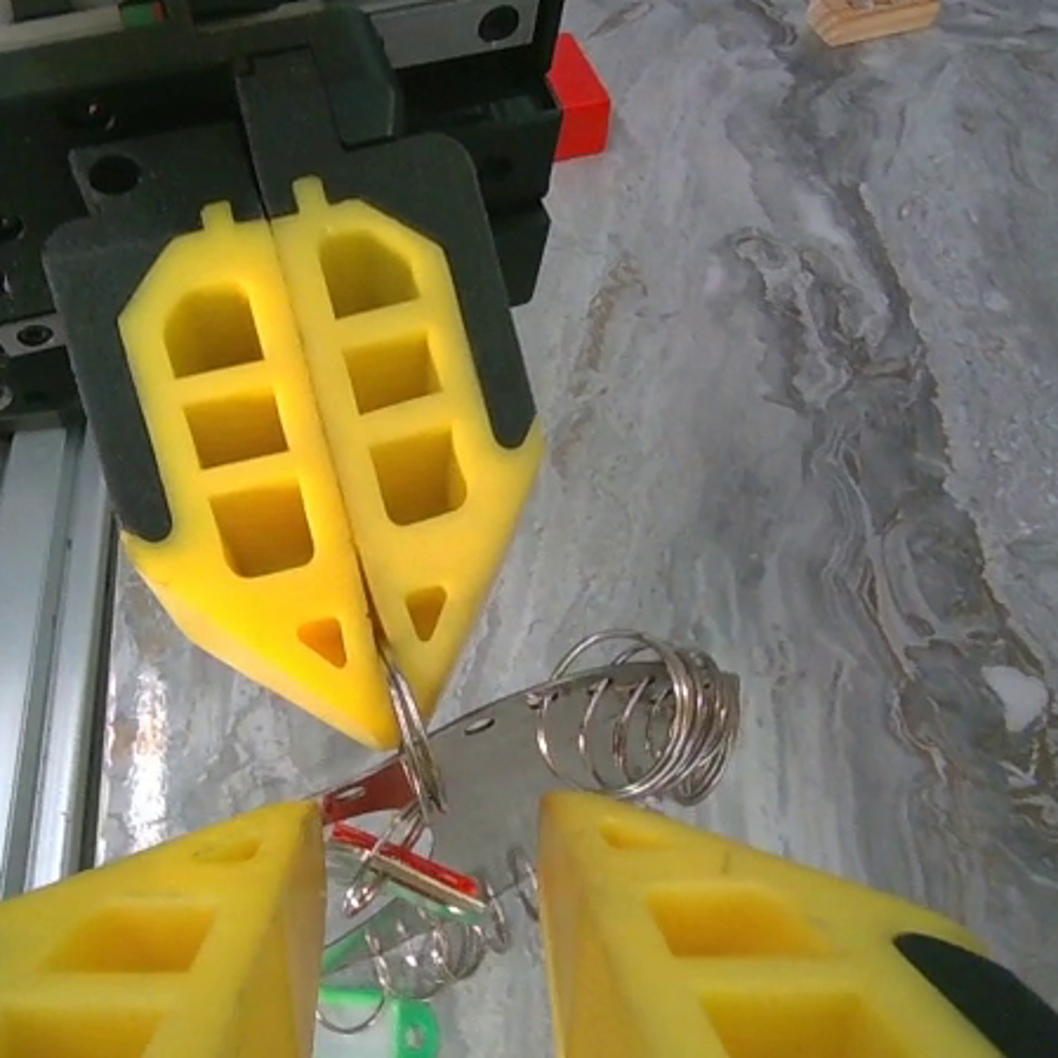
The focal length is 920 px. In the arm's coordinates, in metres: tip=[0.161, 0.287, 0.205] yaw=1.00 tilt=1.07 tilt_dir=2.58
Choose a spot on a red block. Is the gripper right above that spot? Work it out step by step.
Red block: at (585, 102)
Going straight down, the gripper lands at: (446, 1036)
Offset right in the picture ≈ 0.077 m
Offset up in the picture ≈ 0.373 m
Picture right, in the arm's axes = (cos(yaw), sin(yaw)) = (cos(1.00), sin(1.00)) = (0.540, 0.841)
Picture up, in the arm's axes = (-sin(yaw), cos(yaw)) = (-0.841, 0.540)
Move = offset right * picture right + offset up * picture up = 0.077 * (0.540, 0.841) + 0.373 * (-0.841, 0.540) = (-0.272, 0.266) m
Target = tip + move = (0.161, 0.287) + (-0.272, 0.266) = (-0.111, 0.553) m
Distance to move = sqrt((-0.272)^2 + 0.266^2) = 0.380 m
Lined up (within 0.02 m)? 0.380 >= 0.02, so no
